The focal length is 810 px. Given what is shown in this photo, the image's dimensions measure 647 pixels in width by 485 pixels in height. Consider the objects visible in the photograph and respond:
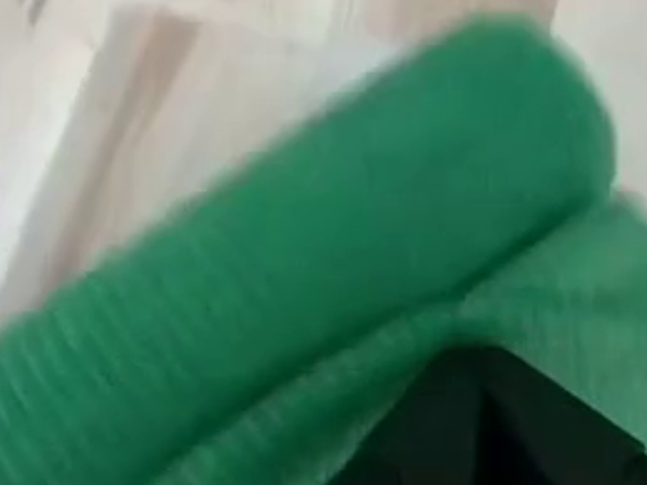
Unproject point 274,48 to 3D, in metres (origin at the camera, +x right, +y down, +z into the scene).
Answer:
(-0.010, -0.039, 0.165)

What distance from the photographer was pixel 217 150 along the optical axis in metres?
0.157

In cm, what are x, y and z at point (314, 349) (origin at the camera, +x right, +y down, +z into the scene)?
(-0.1, 1.4, 10.8)

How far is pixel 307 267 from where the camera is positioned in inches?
4.21

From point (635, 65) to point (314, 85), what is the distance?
65 mm

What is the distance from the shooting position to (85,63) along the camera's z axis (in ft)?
0.542

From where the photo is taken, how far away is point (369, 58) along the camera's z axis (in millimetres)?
163

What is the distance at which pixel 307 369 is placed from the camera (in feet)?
0.356

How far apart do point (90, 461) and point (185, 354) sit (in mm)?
18

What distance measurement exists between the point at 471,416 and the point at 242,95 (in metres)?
0.098

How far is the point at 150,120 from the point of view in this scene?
0.525 feet

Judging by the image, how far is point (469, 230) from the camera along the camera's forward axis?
0.358ft

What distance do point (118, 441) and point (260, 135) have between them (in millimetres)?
72

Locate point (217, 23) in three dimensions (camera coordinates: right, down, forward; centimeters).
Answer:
(-2.1, -4.5, 16.7)

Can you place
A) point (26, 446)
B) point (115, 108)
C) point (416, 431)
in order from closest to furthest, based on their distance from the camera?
point (416, 431) → point (26, 446) → point (115, 108)

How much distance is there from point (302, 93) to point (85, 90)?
4.3cm

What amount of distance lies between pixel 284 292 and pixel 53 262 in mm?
62

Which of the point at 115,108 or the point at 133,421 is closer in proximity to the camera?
the point at 133,421

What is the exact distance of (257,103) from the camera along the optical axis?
160mm

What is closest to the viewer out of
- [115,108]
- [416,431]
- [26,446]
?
[416,431]

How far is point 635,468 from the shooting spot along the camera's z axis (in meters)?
0.068

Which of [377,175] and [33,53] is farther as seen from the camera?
[33,53]
